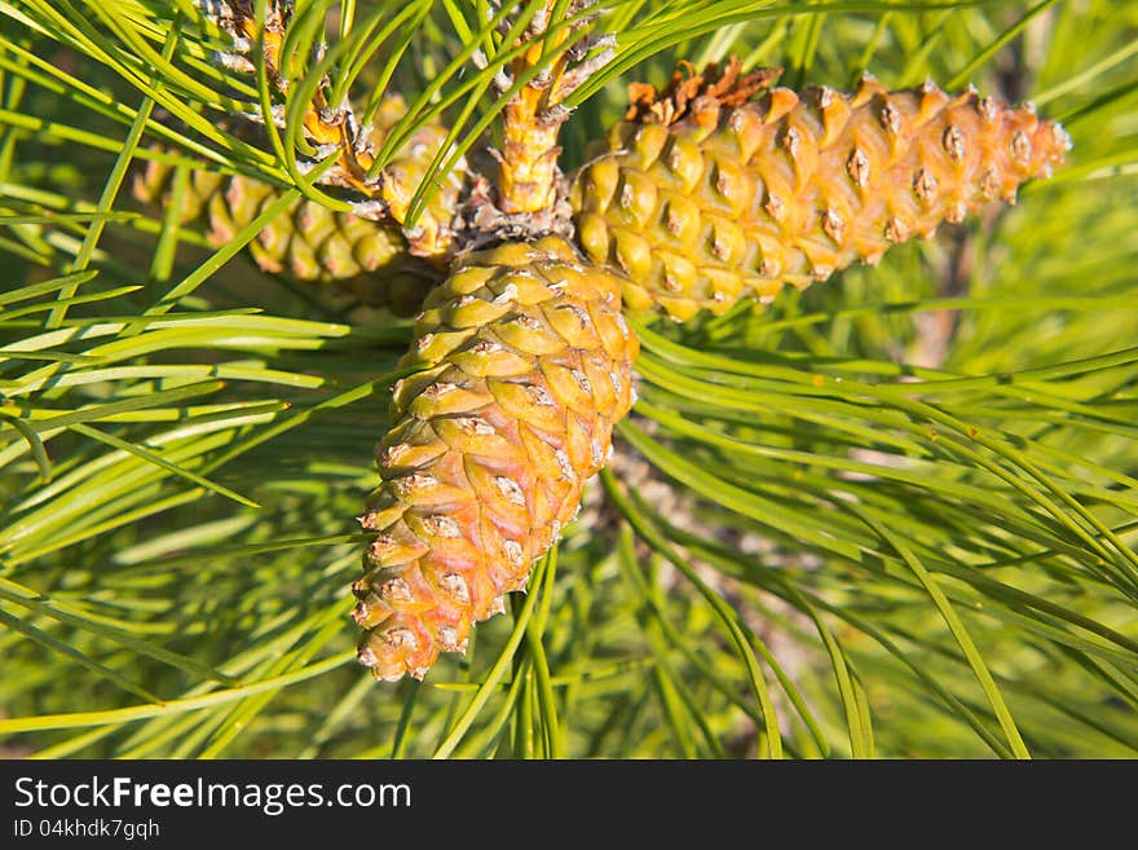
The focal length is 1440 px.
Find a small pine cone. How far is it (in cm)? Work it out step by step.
Position in the image: (788, 183)
Edge pixels: (578, 217), (1067, 136)
Size in the image = √((1067 − 578)² + (217 − 136)²) = 496 px
True size ≈ 8.6 cm
Depth = focal length × true size ÷ size in the image = 1440 × 8.6 ÷ 496 = 25.0 cm
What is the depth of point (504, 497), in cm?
21.9
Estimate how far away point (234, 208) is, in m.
0.27
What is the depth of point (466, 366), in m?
0.23
